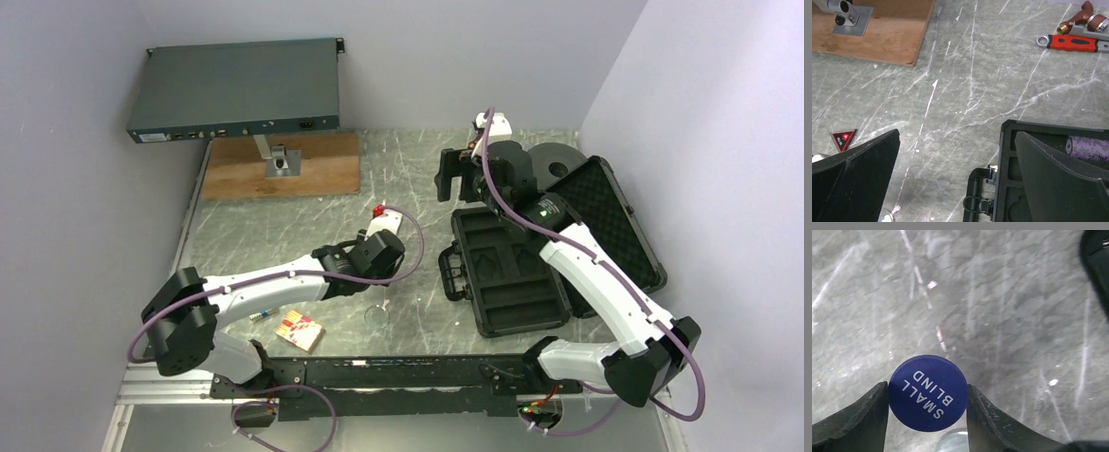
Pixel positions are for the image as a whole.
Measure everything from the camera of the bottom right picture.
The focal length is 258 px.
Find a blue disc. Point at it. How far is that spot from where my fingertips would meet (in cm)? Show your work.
Where the fingertips would meet: pixel (929, 390), depth ≈ 14.9 cm
Blue disc: pixel (927, 394), depth ≈ 14.6 cm
Forward = object depth - fingertip depth = 14.6 - 14.9 = -0.3 cm
Right of the fingertips ≈ -0.1 cm
Down from the fingertips ≈ 0.2 cm
Straight-line distance = √(forward² + right² + down²) = √((-0.3)² + (-0.1)² + 0.2²) = 0.4 cm
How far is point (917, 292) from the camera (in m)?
0.23
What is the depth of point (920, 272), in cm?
23.1
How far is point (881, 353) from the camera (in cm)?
24.0
